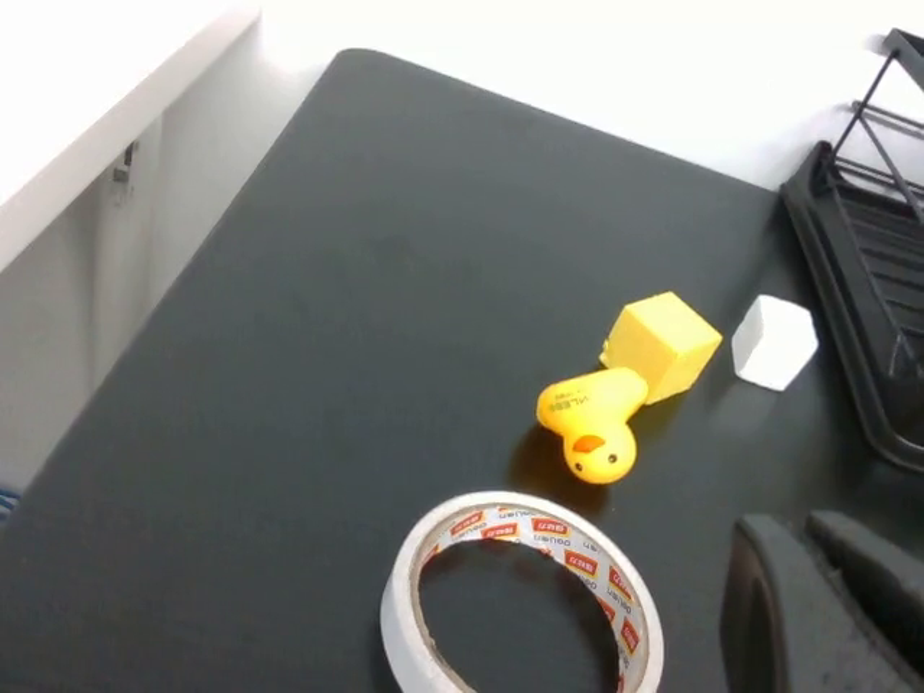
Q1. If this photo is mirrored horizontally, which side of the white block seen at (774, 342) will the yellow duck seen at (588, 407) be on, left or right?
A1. right

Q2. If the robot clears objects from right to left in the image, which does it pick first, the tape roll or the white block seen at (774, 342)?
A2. the white block

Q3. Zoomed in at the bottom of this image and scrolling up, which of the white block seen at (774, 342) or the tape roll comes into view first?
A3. the tape roll

